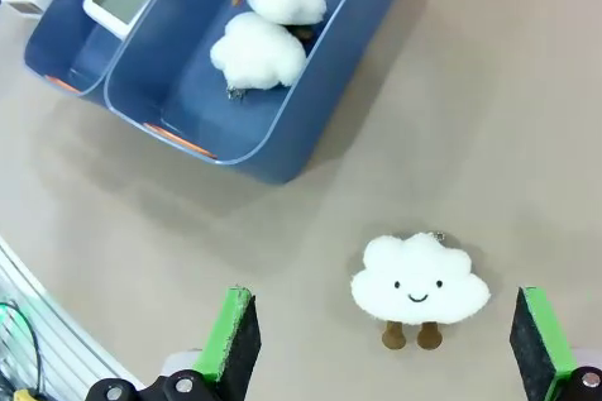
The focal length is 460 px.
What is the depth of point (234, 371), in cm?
10.9
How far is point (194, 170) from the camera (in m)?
0.447
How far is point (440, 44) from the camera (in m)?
0.423
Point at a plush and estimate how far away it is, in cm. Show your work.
Pixel: (417, 278)
Edges: (372, 316), (466, 252)
Span in pixels = √((466 − 372)² + (316 − 252)²) = 114 px
Real span ≈ 8.7 cm
Depth = focal length × real span ÷ span in pixels = 460 × 8.7 ÷ 114 = 35.1 cm
